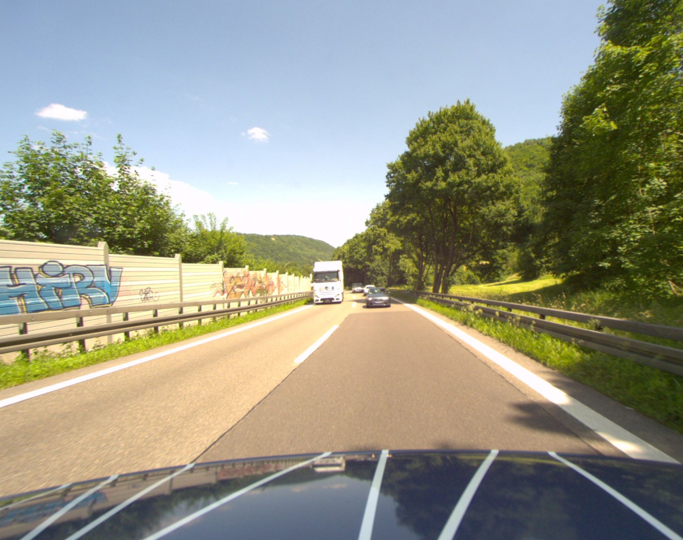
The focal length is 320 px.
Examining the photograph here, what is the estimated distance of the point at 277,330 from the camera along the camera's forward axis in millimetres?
13396

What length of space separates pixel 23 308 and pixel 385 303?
16.3 m

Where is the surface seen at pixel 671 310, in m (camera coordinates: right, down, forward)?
(12.48, 1.49, 10.51)

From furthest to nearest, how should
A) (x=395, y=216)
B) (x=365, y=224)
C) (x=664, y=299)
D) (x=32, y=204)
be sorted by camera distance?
(x=365, y=224) → (x=395, y=216) → (x=32, y=204) → (x=664, y=299)

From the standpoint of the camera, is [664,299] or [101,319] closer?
[101,319]

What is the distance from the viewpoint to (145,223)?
53.5 feet

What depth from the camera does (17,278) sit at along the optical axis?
361 inches

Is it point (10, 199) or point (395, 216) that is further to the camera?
point (395, 216)

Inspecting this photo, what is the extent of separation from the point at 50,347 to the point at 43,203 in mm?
8491

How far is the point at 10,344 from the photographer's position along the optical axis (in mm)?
8904

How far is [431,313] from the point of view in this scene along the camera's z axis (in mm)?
17535

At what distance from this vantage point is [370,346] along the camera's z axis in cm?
873

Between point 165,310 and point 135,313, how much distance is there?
1.35 metres

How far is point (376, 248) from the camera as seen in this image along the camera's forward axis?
57952mm

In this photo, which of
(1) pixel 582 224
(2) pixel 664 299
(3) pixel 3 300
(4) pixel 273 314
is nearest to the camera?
(3) pixel 3 300

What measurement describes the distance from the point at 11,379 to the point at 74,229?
26.4 ft

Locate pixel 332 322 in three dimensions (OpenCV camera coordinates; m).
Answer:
(-0.26, 2.45, 15.05)

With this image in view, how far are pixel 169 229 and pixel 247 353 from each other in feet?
44.3

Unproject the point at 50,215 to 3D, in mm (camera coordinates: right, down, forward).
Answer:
(-11680, -2167, 15267)

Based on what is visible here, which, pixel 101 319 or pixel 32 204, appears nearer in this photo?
pixel 101 319

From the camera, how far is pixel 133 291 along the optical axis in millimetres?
12848

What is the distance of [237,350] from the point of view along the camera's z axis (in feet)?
31.6

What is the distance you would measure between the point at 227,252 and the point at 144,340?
12.0m
